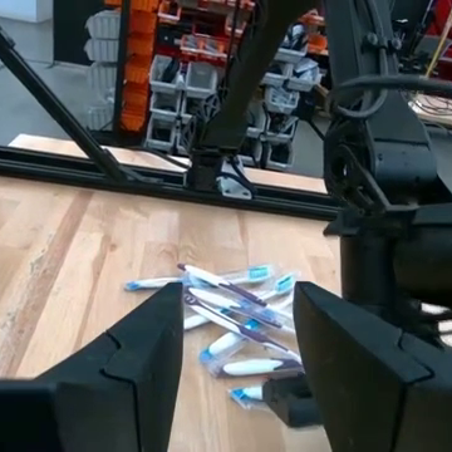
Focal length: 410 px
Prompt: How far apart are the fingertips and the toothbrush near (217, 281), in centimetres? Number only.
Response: 38.5

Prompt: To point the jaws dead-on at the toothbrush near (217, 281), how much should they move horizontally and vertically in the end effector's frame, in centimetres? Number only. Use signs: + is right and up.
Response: 1.1, -17.9

